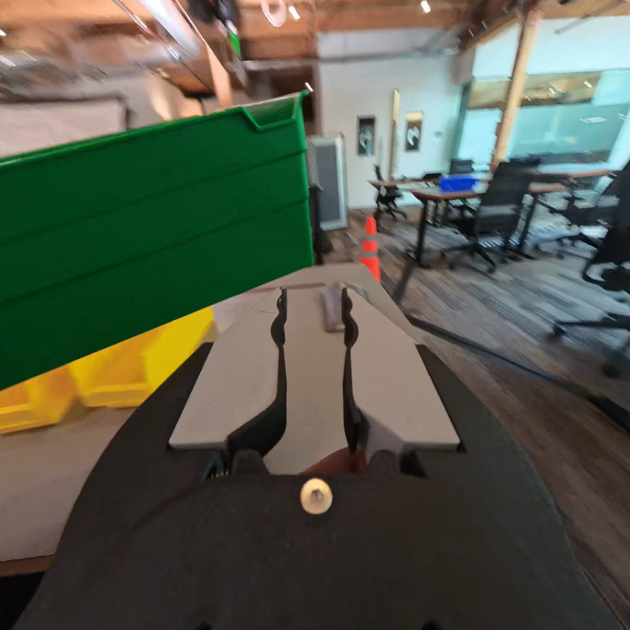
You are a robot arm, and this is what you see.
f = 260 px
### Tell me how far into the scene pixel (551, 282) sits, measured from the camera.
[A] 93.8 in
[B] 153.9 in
A

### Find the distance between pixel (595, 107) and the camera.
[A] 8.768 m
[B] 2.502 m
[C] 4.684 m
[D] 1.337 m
C

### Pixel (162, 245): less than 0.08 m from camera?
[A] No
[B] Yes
A

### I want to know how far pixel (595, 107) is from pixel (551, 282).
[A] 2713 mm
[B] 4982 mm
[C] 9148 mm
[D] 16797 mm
B

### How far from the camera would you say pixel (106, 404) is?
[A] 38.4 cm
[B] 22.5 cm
A

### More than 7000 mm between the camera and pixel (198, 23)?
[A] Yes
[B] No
B

